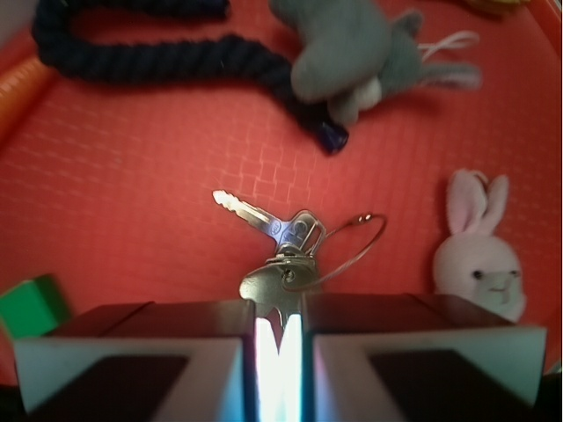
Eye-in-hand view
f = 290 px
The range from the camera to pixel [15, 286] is 5.5 inches.
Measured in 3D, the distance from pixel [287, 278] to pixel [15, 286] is 5.6 inches.
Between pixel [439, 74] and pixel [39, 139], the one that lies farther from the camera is pixel [39, 139].
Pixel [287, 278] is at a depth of 5.5 inches.
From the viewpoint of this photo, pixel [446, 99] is 5.7 inches away.
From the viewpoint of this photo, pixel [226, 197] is 5.6 inches away.
